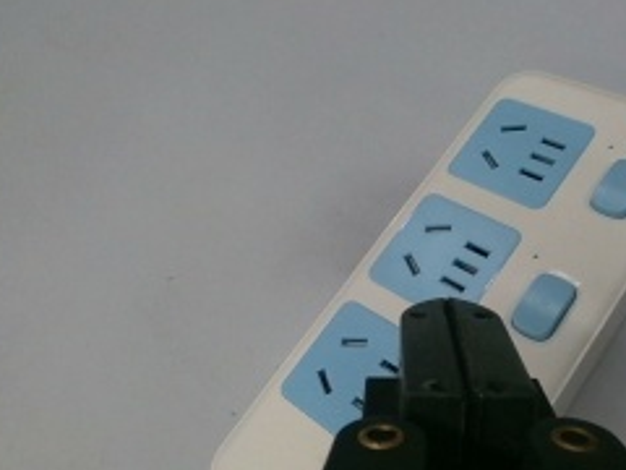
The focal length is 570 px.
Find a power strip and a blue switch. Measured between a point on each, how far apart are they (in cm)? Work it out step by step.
Power strip: at (541, 218), depth ≈ 16.2 cm
Blue switch: at (549, 298), depth ≈ 14.9 cm
Gap across the image ≈ 2.3 cm
Depth gap = 16.2 − 14.9 = 1.3 cm
Straight-line distance = √(gap across the image² + depth gap²) = √(2.3² + 1.3²) = 2.6 cm
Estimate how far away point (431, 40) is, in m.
0.245
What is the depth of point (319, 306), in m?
0.203
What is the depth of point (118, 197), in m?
0.260
